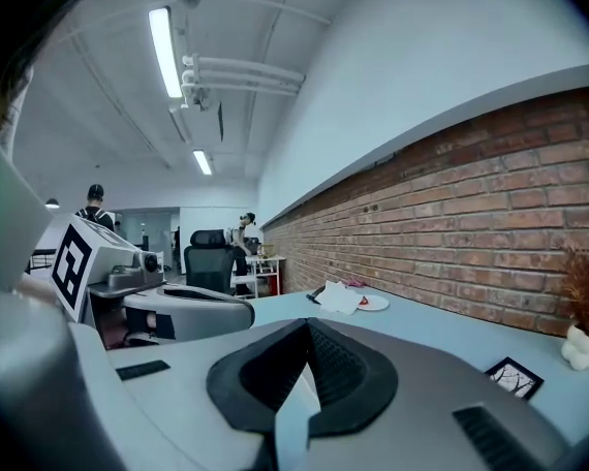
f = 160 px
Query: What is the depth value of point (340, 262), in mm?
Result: It's about 1069mm away.
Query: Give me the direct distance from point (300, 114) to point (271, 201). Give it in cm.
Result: Just about 156.8cm.
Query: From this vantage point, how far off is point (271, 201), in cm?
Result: About 276.7cm from the camera.
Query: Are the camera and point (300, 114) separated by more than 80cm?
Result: yes
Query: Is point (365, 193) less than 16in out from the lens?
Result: no
